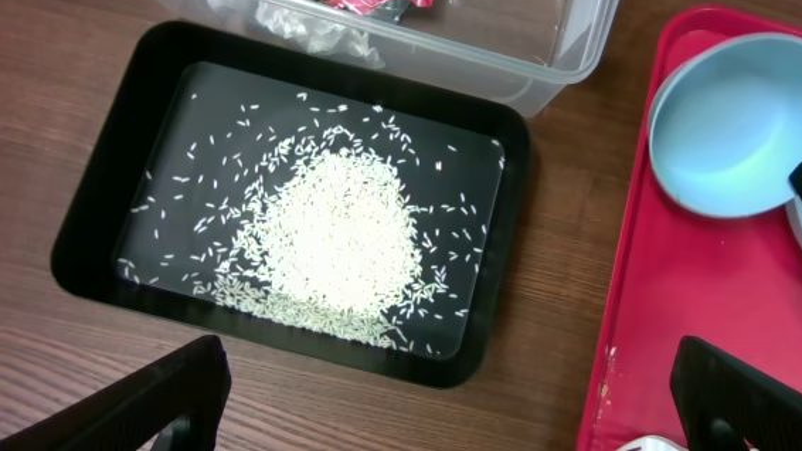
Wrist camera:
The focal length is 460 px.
distance from fingertips to the bowl at (754, 105)?
(A) 35.6 cm
(B) 24.1 cm
(A) 35.6 cm
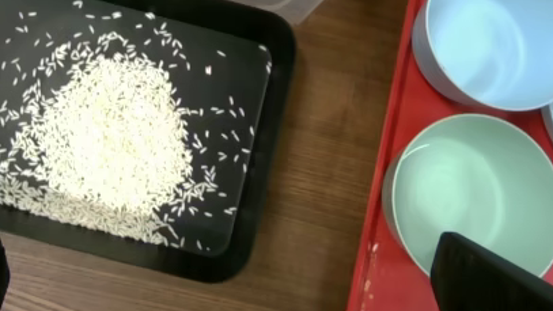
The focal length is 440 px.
distance from fingertips to the bowl at (499, 38)?
(A) 36.0 cm
(B) 16.8 cm
(C) 7.8 cm
(A) 36.0 cm
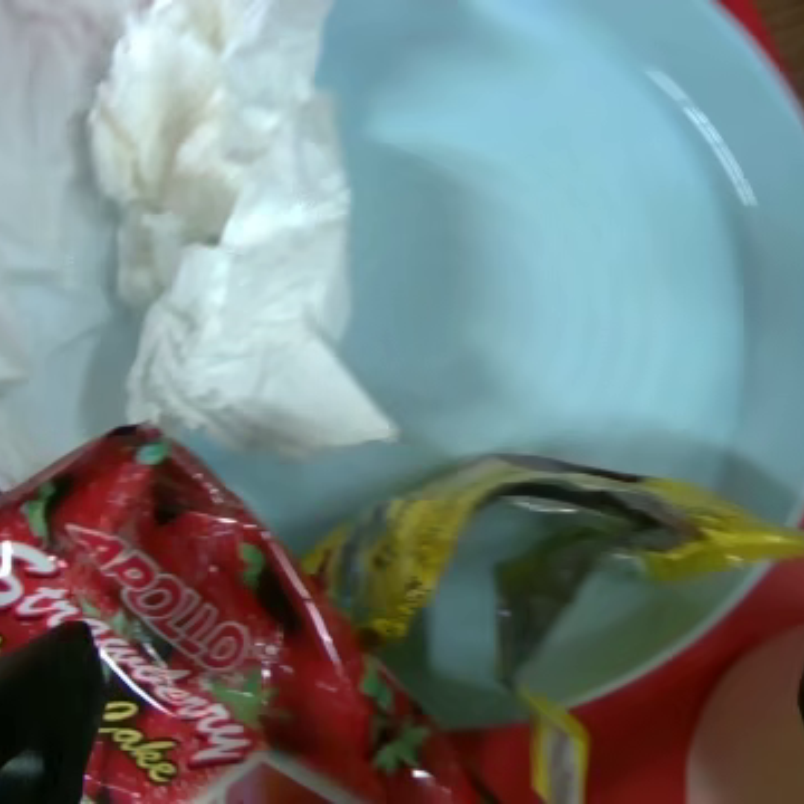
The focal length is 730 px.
distance from fingertips to the red wrapper at (123, 546)?
(A) 10.3 cm
(B) 5.5 cm
(C) 36.4 cm
(D) 19.4 cm
(B) 5.5 cm
